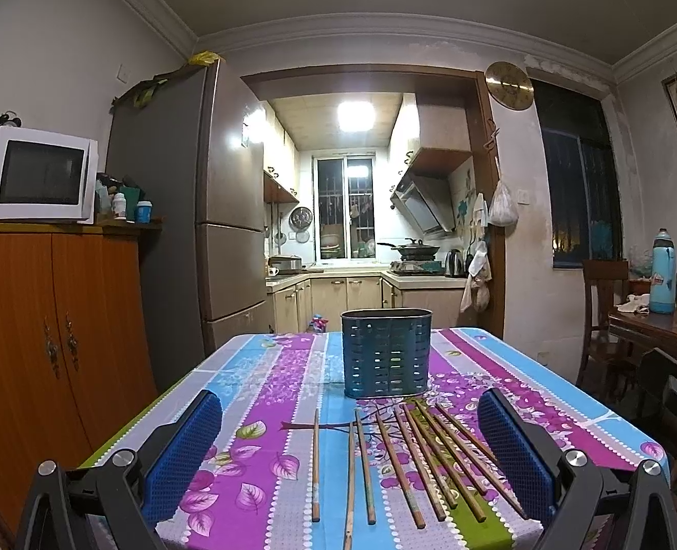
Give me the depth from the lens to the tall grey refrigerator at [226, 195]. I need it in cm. 117 centimeters
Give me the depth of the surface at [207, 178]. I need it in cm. 103 centimeters
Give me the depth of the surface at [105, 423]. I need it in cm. 70 centimeters
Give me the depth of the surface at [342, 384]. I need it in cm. 57 centimeters
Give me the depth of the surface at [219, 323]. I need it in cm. 109 centimeters
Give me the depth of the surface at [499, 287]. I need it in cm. 165 centimeters
